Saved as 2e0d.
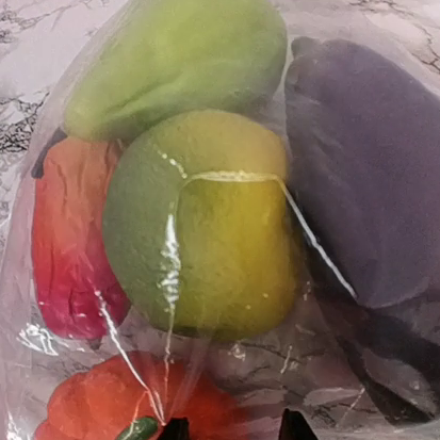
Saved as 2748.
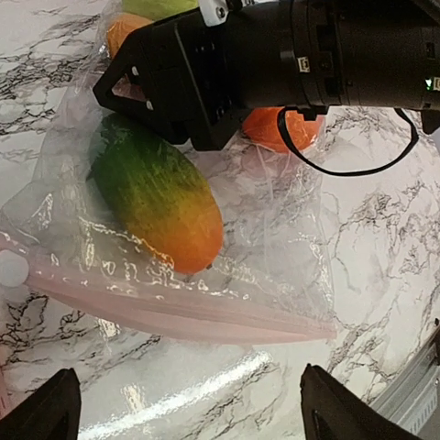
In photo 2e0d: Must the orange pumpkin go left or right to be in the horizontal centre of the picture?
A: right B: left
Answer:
A
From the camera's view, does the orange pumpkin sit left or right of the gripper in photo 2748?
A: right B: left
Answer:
A
